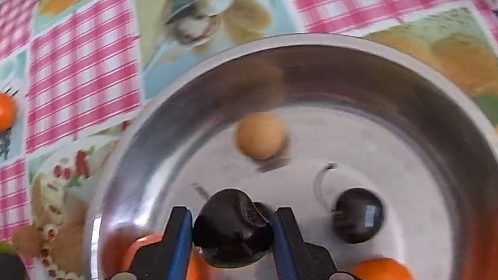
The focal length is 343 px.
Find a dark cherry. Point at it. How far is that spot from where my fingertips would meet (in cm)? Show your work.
Where the fingertips would meet: pixel (230, 220), depth ≈ 12.9 cm
Dark cherry: pixel (233, 227), depth ≈ 10.9 cm
Forward = object depth − fingertip depth = 10.9 − 12.9 = -2.0 cm
Right of the fingertips ≈ 0.1 cm
Down from the fingertips ≈ -0.3 cm
Straight-line distance = √(forward² + right² + down²) = √((-2.0)² + 0.1² + (-0.3)²) = 2.0 cm
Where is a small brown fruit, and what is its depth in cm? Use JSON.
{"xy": [261, 136], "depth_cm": 17.8}
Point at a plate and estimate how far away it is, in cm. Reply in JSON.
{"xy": [473, 180], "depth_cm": 13.9}
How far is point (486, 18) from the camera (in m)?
0.17
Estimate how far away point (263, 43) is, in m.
0.18
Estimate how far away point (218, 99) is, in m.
0.20
